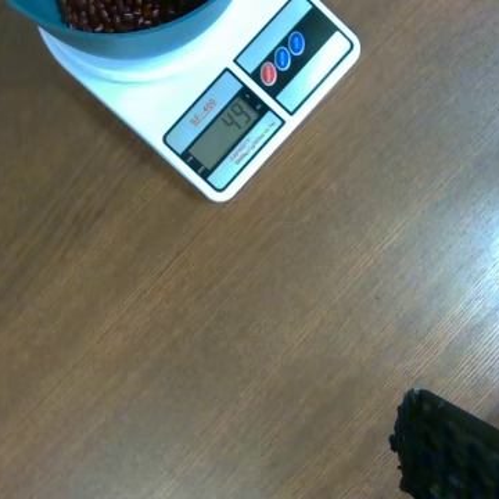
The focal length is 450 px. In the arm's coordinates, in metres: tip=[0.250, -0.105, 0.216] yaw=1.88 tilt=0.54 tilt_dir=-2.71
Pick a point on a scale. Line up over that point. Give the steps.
Scale: at (214, 99)
Spot straight below the gripper: (215, 323)
Offset right in the picture ≈ -0.001 m
Offset up in the picture ≈ 0.154 m
Picture right, in the arm's axes = (cos(yaw), sin(yaw)) = (cos(1.88), sin(1.88)) = (-0.304, 0.953)
Picture up, in the arm's axes = (-sin(yaw), cos(yaw)) = (-0.953, -0.304)
Move = offset right × picture right + offset up × picture up = -0.001 × (-0.304, 0.953) + 0.154 × (-0.953, -0.304) = (-0.146, -0.048) m
Target = tip + move = (0.250, -0.105) + (-0.146, -0.048) = (0.104, -0.153) m
Distance to move = √((-0.146)² + (-0.048)²) = 0.154 m
Lined up before the move (within 0.02 m)? 0.154 ≥ 0.02, so no
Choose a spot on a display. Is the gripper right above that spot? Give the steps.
Display: at (236, 122)
Spot straight below the gripper: (215, 323)
Offset right in the picture ≈ 0.014 m
Offset up in the picture ≈ 0.138 m
Picture right, in the arm's axes = (cos(yaw), sin(yaw)) = (cos(1.88), sin(1.88)) = (-0.304, 0.953)
Picture up, in the arm's axes = (-sin(yaw), cos(yaw)) = (-0.953, -0.304)
Move = offset right × picture right + offset up × picture up = 0.014 × (-0.304, 0.953) + 0.138 × (-0.953, -0.304) = (-0.136, -0.029) m
Target = tip + move = (0.250, -0.105) + (-0.136, -0.029) = (0.114, -0.134) m
Distance to move = √((-0.136)² + (-0.029)²) = 0.139 m
Lined up (within 0.02 m)? 0.139 ≥ 0.02, so no
